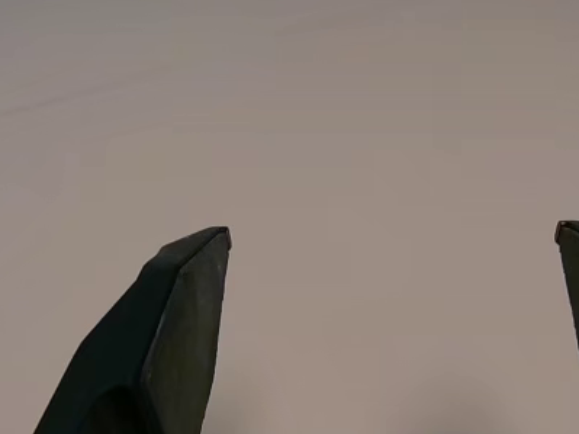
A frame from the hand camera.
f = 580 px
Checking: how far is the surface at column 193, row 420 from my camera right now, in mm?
Around 97 mm.

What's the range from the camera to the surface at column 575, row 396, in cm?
Around 19 cm.

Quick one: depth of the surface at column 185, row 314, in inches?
Around 4 in.

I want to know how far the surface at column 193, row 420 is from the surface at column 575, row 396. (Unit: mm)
Around 154 mm.

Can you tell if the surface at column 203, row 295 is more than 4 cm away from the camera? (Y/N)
Y.

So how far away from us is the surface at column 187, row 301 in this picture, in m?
Around 0.10 m.

